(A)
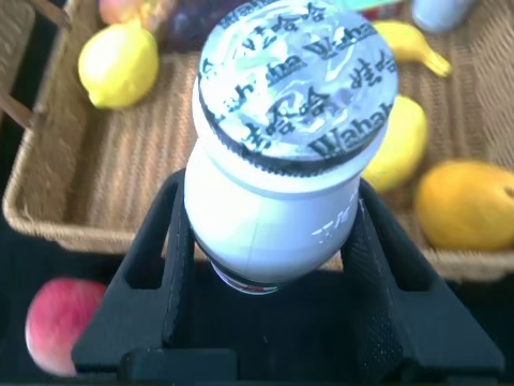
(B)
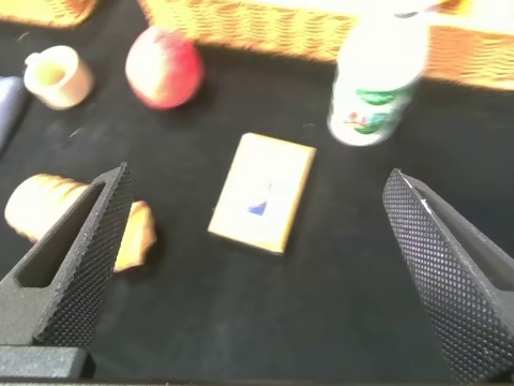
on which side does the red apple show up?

Left.

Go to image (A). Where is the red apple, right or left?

Left.

